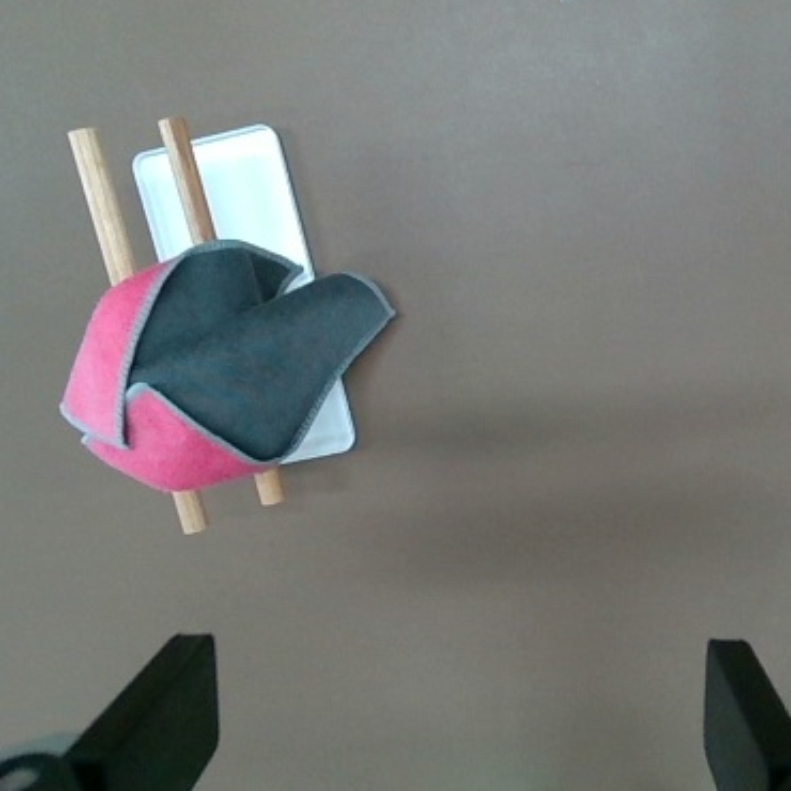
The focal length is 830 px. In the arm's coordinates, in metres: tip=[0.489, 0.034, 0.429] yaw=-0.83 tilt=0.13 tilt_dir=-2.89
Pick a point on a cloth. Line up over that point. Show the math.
Cloth: pixel (204, 373)
Where the gripper would land: (540, 304)
Gap right in the picture ≈ -0.185 m
Gap up in the picture ≈ -0.015 m
Picture right, in the arm's axes = (cos(yaw), sin(yaw)) = (cos(-0.83), sin(-0.83)) = (0.675, -0.738)
Picture up, in the arm's axes = (-sin(yaw), cos(yaw)) = (0.738, 0.675)
Move = gap right × picture right + gap up × picture up = -0.185 × (0.675, -0.738) + (-0.015) × (0.738, 0.675) = (-0.136, 0.126) m
New position = tip + move = (0.489, 0.034) + (-0.136, 0.126) = (0.353, 0.160) m
Length of the move = √((-0.136)² + 0.126²) = 0.185 m
Lined up before the move (within 0.02 m)? 0.185 ≥ 0.02, so no
